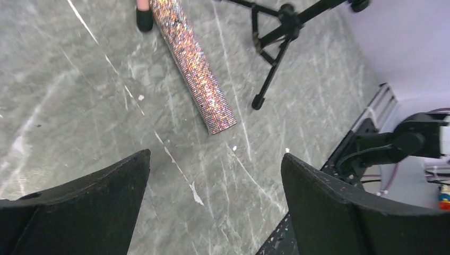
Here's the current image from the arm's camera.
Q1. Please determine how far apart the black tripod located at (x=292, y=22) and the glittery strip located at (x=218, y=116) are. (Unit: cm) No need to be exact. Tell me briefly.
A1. About 16 cm.

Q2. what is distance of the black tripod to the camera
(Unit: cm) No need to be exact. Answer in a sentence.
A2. I'd estimate 31 cm.

